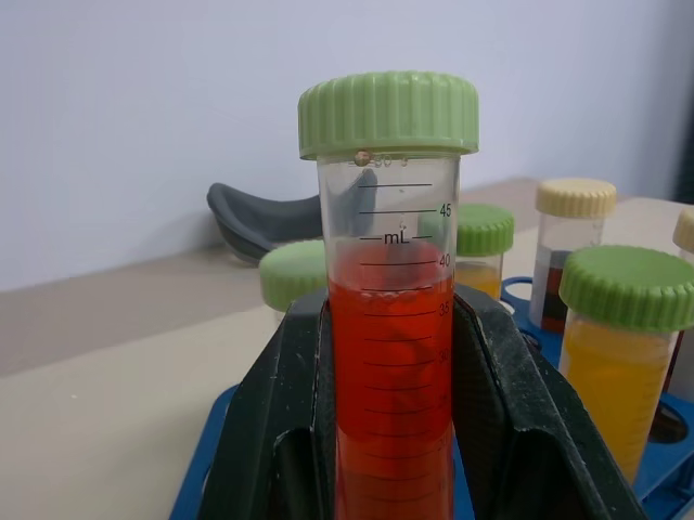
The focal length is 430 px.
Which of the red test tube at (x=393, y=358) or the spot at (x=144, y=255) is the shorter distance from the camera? The red test tube at (x=393, y=358).
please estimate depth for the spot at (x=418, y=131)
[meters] Around 0.065 meters.
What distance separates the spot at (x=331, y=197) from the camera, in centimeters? Around 7.5 centimeters.
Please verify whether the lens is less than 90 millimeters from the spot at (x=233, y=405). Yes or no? Yes.
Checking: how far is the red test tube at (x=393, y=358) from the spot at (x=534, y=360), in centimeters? Around 2.3 centimeters.
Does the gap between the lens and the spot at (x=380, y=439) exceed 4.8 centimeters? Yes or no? Yes.
